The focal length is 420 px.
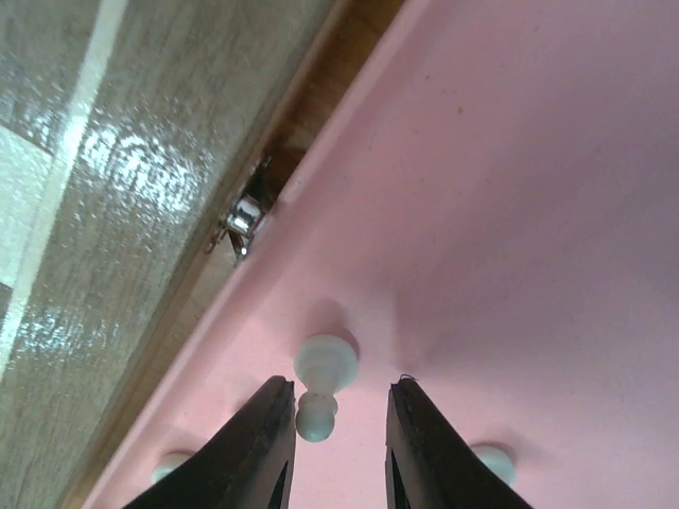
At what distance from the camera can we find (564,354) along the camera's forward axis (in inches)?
3.79

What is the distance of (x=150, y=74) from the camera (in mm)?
59

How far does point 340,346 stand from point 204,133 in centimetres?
5.9

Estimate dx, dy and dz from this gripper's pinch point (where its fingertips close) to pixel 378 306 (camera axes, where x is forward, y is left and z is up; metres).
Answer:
(0.001, -0.008, 0.022)

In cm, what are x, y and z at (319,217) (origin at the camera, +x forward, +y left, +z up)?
(8.7, 0.4, 0.8)

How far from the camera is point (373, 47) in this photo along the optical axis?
0.07m

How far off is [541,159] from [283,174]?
4.8 cm

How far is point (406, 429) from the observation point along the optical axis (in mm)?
70

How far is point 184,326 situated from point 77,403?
29 millimetres

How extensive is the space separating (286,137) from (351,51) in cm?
1.9

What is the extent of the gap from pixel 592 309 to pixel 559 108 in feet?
0.15

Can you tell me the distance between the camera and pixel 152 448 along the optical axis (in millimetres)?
127

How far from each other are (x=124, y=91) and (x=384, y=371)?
0.08 metres

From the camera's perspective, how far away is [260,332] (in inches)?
4.05

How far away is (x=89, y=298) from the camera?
78 millimetres

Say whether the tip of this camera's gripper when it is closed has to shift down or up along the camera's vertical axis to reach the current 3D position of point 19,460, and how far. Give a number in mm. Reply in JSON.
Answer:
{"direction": "down", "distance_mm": 18}

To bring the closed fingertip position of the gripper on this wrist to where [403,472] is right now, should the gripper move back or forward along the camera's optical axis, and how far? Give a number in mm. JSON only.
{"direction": "back", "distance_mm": 21}

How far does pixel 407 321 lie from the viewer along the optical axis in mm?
97

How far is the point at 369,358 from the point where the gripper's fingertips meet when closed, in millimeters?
13

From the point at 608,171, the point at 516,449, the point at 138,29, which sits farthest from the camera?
the point at 516,449

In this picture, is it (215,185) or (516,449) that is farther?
(516,449)

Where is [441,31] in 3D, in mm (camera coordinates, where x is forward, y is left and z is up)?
(69, -17, 37)

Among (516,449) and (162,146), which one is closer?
(162,146)

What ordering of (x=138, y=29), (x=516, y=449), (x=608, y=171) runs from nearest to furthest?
(x=138, y=29)
(x=608, y=171)
(x=516, y=449)

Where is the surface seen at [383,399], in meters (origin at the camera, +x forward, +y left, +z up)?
(0.108, -0.011, -0.038)

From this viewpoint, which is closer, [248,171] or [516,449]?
[248,171]

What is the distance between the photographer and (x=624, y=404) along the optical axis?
0.10 m
